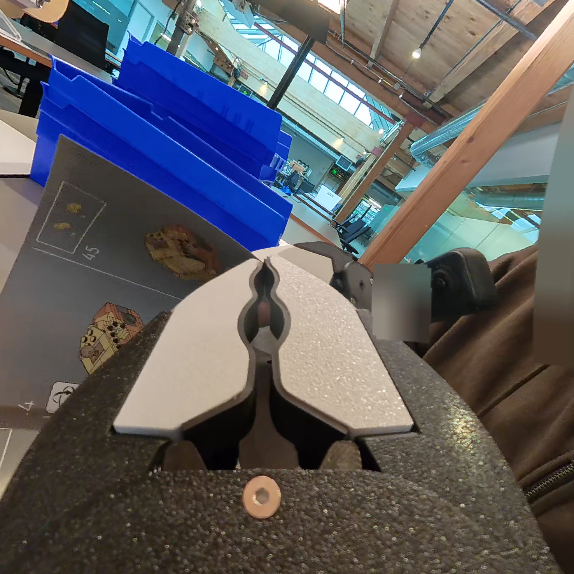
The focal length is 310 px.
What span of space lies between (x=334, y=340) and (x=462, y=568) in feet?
0.160

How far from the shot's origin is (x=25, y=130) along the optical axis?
1.410 ft

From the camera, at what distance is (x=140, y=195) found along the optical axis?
0.412 ft

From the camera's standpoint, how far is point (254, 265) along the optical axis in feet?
0.385

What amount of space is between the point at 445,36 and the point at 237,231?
5478mm

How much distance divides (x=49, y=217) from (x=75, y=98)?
255 mm

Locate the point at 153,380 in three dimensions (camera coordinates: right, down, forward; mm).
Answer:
(-32, 22, 72)

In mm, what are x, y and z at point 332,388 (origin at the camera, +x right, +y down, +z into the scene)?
(10, 23, 73)

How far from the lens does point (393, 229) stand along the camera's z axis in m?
1.902

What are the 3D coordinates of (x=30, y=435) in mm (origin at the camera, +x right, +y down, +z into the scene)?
(-101, 58, 116)

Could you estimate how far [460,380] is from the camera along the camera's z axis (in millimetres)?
347

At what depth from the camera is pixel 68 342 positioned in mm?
169

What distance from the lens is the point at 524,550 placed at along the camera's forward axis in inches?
1.99

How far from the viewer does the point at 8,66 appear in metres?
1.420

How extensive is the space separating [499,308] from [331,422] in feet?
1.191

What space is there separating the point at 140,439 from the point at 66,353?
14.6 cm

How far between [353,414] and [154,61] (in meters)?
0.606

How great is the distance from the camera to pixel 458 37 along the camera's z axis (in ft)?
13.506
